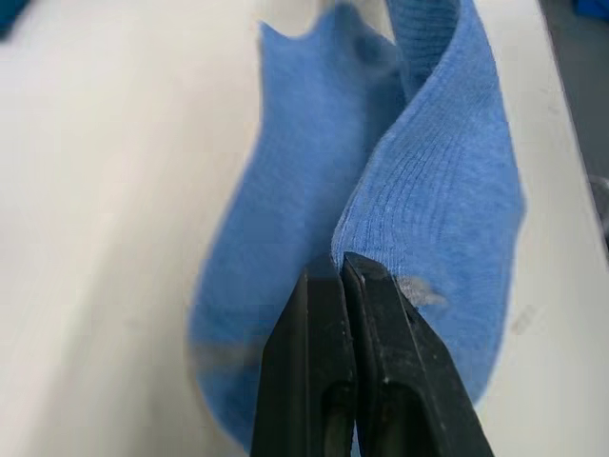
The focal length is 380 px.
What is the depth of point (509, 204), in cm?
14.0
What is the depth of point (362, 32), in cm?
20.6
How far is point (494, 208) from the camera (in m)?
0.135
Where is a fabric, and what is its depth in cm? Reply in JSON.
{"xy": [383, 159], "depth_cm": 11.1}
